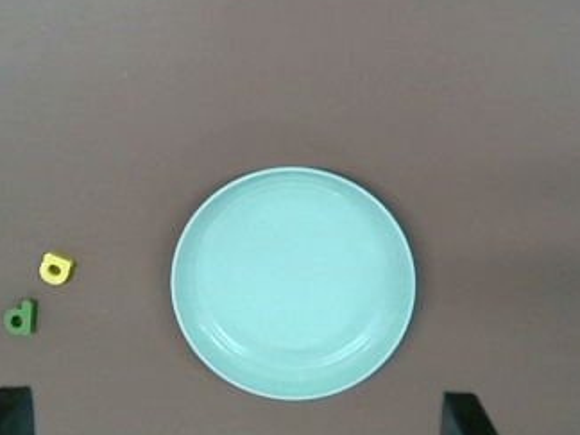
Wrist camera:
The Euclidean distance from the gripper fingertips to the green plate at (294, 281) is forty-two centimetres.
